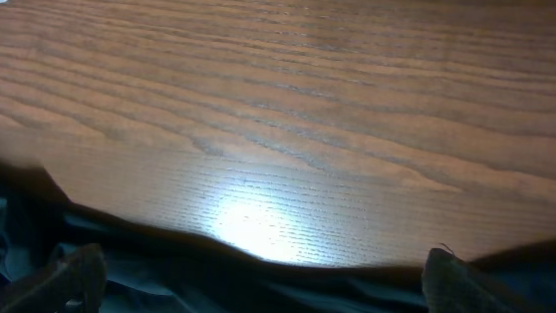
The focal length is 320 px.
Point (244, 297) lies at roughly 27.0cm from the camera.
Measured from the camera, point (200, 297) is 26.7cm away.
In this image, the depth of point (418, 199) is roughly 24.6cm.
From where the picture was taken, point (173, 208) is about 27.7cm away.
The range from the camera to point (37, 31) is 26.5cm.
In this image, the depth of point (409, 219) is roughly 25.0cm.
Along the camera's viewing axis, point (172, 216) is 27.8cm out.
